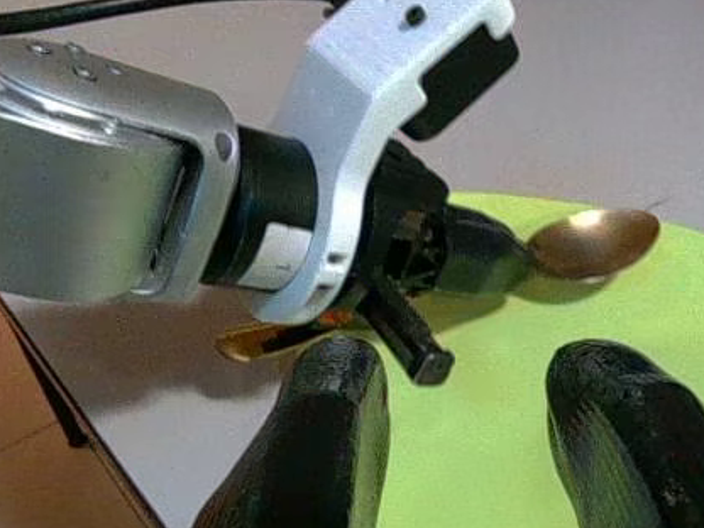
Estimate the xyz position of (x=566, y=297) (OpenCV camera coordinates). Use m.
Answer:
(0.088, 0.014, 0.276)

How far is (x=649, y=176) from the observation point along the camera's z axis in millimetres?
355

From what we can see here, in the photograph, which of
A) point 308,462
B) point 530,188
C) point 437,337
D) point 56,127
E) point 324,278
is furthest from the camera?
point 530,188

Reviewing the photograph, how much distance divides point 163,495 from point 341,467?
16.4 centimetres

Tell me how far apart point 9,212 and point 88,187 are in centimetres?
1.7

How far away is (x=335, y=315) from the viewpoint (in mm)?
230

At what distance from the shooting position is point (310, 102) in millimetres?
191

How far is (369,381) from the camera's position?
91 mm

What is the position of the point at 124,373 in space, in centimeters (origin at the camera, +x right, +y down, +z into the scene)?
(-8.4, 4.1, 25.8)

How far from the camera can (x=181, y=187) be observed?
0.173 metres

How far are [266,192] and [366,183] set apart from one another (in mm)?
28

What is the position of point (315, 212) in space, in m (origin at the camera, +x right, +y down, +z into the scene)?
(-0.010, -0.014, 0.189)

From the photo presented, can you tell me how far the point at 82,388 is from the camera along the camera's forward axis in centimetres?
25.4

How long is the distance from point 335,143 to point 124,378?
13.1 centimetres

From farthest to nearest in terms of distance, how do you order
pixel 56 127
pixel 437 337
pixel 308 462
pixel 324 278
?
pixel 437 337 → pixel 324 278 → pixel 56 127 → pixel 308 462

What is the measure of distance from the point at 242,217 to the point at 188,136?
2.5 centimetres

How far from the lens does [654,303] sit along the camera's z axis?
0.270 meters

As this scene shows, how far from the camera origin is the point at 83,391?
0.831 ft

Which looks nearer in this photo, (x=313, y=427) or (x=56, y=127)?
(x=313, y=427)

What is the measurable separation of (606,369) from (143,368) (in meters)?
0.209

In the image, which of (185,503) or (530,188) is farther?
(530,188)

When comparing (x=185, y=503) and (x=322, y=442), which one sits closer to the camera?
(x=322, y=442)

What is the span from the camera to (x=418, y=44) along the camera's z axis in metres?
0.173
